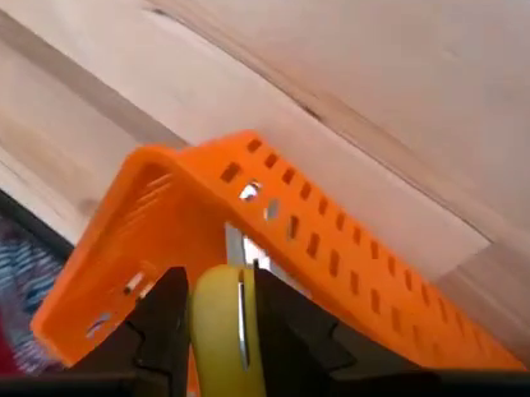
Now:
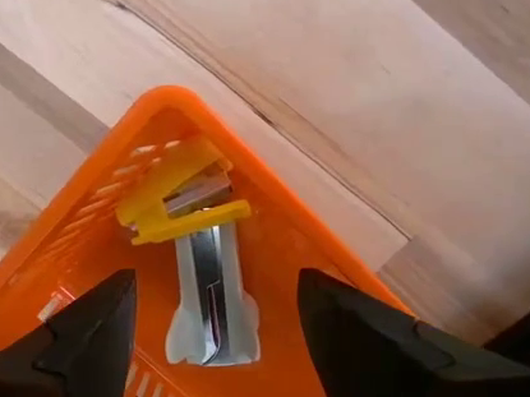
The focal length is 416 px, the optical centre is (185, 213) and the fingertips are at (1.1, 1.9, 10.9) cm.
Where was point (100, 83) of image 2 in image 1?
[152, 88]
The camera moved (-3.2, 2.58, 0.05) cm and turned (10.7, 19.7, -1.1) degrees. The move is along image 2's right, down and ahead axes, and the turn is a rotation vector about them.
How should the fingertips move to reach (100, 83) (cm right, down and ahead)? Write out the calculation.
Same point in image 1: (152, 88)
Lens distortion: small
Corrected for the turn = (152, 88) rotated by (-10.7, -19.7, 1.1) degrees = (4, 160)
Shift in x = 4 - 100 = -96 px
Pixels from centre = 4 - 185 = -181 px
Depth = (focal length * move right - pixels from centre * move ahead) / shift = (416 * (-3.2) - (-181) * 0.05) / (-96) = (-1331.2 - (-9.05)) / (-96) = -1322.15 / (-96) = 13.8 cm
Right of the camera = (x - centre x) * depth / focal length = (100 - 185) * 13.8 / 416 = -2.8 cm
Down from the camera = (y - centre y) * depth / focal length = (83 - 213) * 13.8 / 416 = -4.3 cm
Offset = (right, down, depth) - fingertips = (-2.8, -4.3, 13.8) - (1.1, 1.9, 10.9) = (-3.9, -6.2, 2.9) cm
If I closed now, would that point be between the fingertips? no
